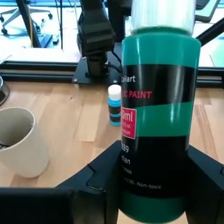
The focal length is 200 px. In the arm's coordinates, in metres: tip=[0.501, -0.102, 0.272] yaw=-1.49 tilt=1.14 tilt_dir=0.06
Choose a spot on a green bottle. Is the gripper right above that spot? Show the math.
Green bottle: at (157, 118)
Spot straight below the gripper: (147, 148)
Offset right in the image ≈ -0.001 m
Offset up in the image ≈ -0.011 m, ignoring height (the point only appears above the landing spot because of the viewpoint)
Image right, in the arm's axes = (cos(yaw), sin(yaw)) = (cos(-1.49), sin(-1.49)) = (0.081, -0.997)
Image up, in the arm's axes = (-sin(yaw), cos(yaw)) = (0.997, 0.081)
Move = offset right · image right + offset up · image up = -0.001 · (0.081, -0.997) + (-0.011) · (0.997, 0.081) = (-0.011, 0.000) m
Target = tip + move = (0.501, -0.102) + (-0.011, 0.000) = (0.490, -0.102) m
Distance to move = √((-0.011)² + 0.000²) = 0.011 m
Lined up (within 0.02 m)? 0.011 < 0.02, so yes
